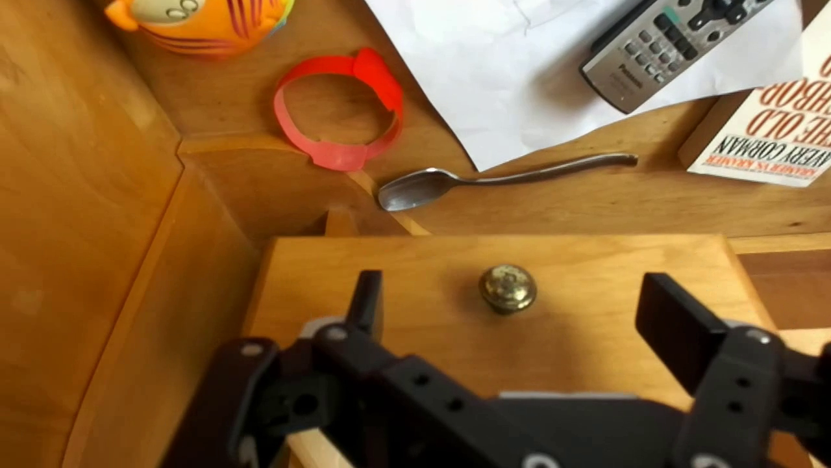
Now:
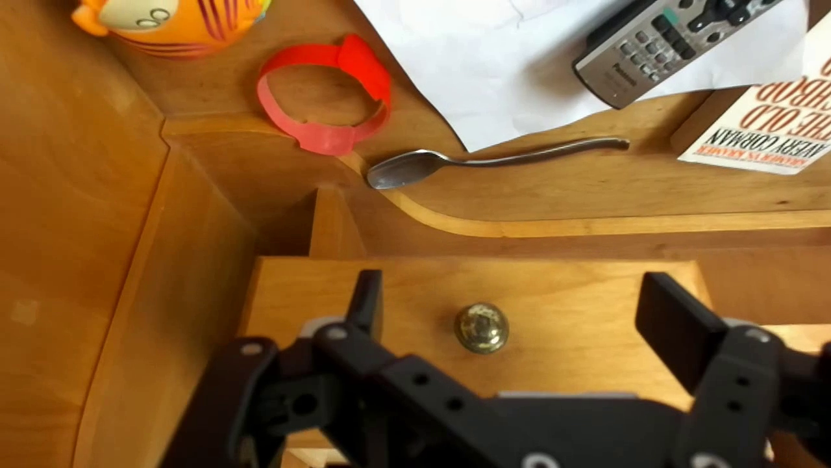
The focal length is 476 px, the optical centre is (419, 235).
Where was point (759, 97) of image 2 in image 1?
[763, 101]
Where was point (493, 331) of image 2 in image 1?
[521, 290]
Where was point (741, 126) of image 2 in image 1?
[748, 133]
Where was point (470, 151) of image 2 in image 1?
[480, 170]
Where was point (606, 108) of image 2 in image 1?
[614, 117]
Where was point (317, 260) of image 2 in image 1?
[335, 238]
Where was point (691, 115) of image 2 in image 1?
[696, 126]
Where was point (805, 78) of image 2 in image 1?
[806, 79]
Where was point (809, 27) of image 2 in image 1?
[804, 25]
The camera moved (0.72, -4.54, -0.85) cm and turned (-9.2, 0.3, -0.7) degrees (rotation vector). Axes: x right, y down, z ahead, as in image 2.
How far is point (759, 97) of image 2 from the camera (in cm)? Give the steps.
Match in image 1: (763, 101)
Lens distortion: small
Without the rotation = (763, 101) rotated by (9.2, -0.3, 0.7) degrees = (782, 19)
Shift in y = 19 - 97 = -78 px
Pixels from centre = 19 - 235 = -216 px
Depth = (focal length · move down - pixels from centre · move ahead) / shift = (476 · (-4.54) - (-216) · (-0.85)) / (-78) = (-2161.04 - 183.6) / (-78) = -2344.64 / (-78) = 30.1 cm
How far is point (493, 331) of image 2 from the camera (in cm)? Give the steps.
Match in image 1: (521, 290)
Lens distortion: small
Without the rotation = (521, 290) rotated by (9.2, -0.3, 0.7) degrees = (518, 215)
Shift in y = 215 - 331 = -116 px
Pixels from centre = 215 - 235 = -20 px
Depth = (focal length · move down - pixels from centre · move ahead) / shift = (476 · (-4.54) - (-20) · (-0.85)) / (-116) = (-2161.04 - 17) / (-116) = -2178.04 / (-116) = 18.8 cm
